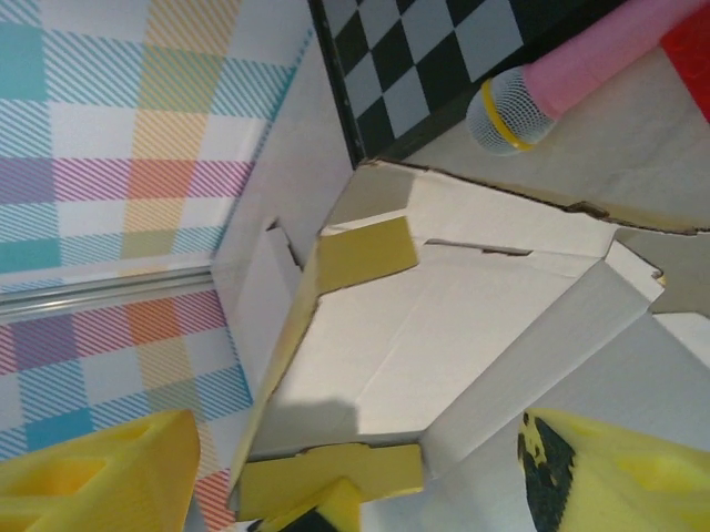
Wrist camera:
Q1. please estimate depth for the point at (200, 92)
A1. 52.8 cm

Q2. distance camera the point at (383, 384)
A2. 23.5 cm

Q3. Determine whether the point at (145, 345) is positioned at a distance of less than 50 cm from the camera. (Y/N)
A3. N

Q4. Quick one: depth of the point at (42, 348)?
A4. 73.0 cm

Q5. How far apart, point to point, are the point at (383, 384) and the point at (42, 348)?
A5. 73.5 cm

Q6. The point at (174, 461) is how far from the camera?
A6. 8.3 cm

